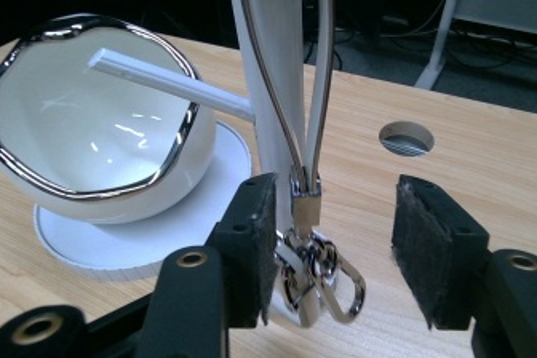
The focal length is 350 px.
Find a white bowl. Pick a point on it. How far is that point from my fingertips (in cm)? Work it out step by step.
Where the fingertips would meet: pixel (335, 211), depth ≈ 11.2 cm
White bowl: pixel (99, 143), depth ≈ 26.3 cm
Forward = object depth - fingertip depth = 26.3 - 11.2 = 15.1 cm
Right of the fingertips ≈ -16.7 cm
Down from the fingertips ≈ -4.3 cm
Straight-line distance = sqrt(forward^2 + right^2 + down^2) = sqrt(15.1^2 + (-16.7)^2 + (-4.3)^2) = 22.9 cm
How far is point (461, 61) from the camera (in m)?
1.653
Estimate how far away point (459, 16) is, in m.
1.379
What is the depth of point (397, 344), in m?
0.203
